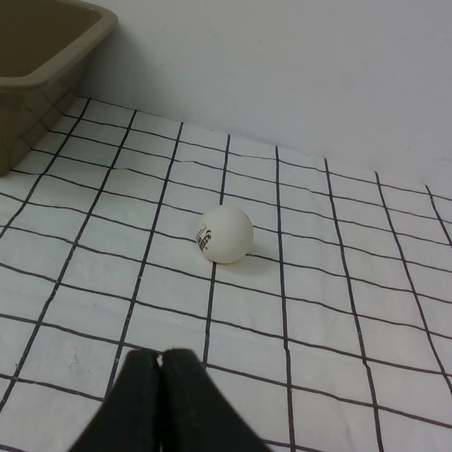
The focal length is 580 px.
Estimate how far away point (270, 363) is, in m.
0.335
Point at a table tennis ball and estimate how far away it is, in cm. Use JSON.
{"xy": [224, 239], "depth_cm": 39.8}
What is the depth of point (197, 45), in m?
0.544
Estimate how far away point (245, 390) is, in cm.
31.5
